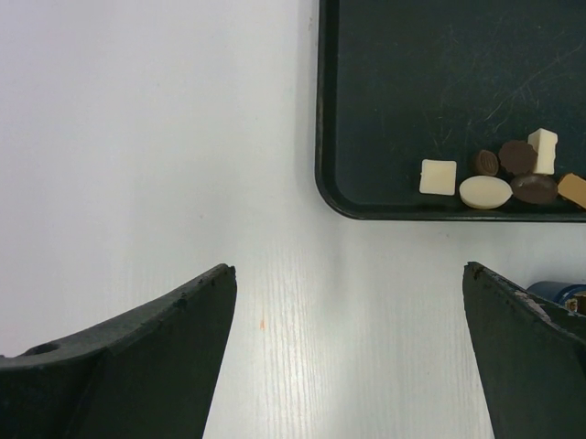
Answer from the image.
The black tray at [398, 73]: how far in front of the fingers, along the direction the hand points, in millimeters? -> 234 mm
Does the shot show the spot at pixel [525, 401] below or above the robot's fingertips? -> below
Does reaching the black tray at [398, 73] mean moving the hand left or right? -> right
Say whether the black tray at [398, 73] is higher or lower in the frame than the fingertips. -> higher
